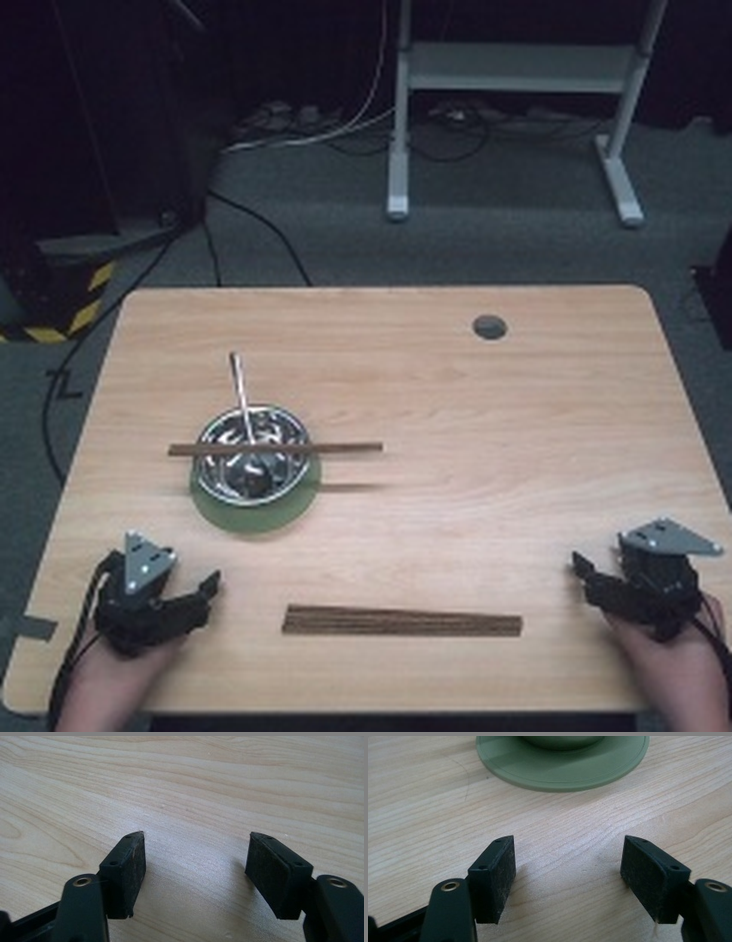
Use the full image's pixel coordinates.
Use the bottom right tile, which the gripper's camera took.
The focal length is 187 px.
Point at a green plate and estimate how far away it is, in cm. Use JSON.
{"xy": [561, 772], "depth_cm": 14.7}
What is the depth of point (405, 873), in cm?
11.4
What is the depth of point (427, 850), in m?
0.121
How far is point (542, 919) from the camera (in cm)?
9.8
